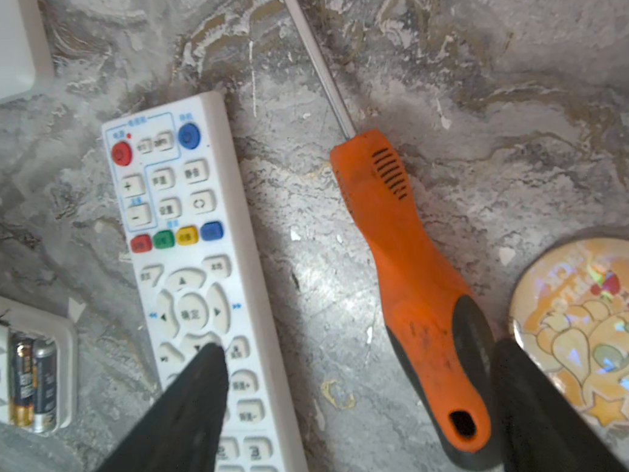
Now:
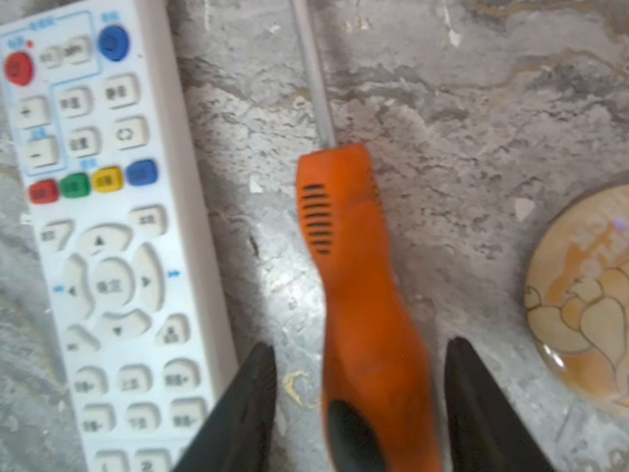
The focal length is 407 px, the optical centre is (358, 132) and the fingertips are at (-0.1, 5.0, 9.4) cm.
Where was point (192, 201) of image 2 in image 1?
[248, 249]
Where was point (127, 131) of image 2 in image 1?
[200, 201]
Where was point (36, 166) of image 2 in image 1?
[135, 225]
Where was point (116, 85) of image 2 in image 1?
[192, 168]
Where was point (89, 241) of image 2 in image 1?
[174, 281]
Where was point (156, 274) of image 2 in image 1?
[224, 306]
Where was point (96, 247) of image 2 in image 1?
[180, 285]
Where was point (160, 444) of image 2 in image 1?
[230, 433]
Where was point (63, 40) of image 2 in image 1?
[153, 134]
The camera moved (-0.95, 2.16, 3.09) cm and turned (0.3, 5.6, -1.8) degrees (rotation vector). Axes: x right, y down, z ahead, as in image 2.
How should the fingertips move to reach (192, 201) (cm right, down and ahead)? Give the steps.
In image 1: (248, 249)
Lens distortion: small, but non-square pixels can throw off triangulation
Depth by eye ≈ 11.2 cm
Right of the camera = (x - centre x) × depth / focal length = (192 - 358) × 11.2 / 407 = -4.6 cm
Down from the camera = (y - centre y) × depth / focal length = (201 - 132) × 11.2 / 407 = 1.9 cm
From the fingertips = (right, down, depth) - fingertips = (-4.6, 1.9, 11.2) - (-0.1, 5.0, 9.4) = (-4.5, -3.1, 1.8) cm
If I closed now, would that point be between the fingertips? no
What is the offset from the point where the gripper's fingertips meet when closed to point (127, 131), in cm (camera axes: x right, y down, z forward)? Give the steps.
In image 1: (200, 201)
Lens distortion: small, but non-square pixels can throw off triangulation
Depth by eye ≈ 10.6 cm
Right of the camera = (x - centre x) × depth / focal length = (127 - 358) × 10.6 / 407 = -6.0 cm
Down from the camera = (y - centre y) × depth / focal length = (131 - 132) × 10.6 / 407 = 0.0 cm
From the fingertips = (right, down, depth) - fingertips = (-6.0, 0.0, 10.6) - (-0.1, 5.0, 9.4) = (-5.9, -5.0, 1.2) cm
If I closed now, would that point be between the fingertips? no
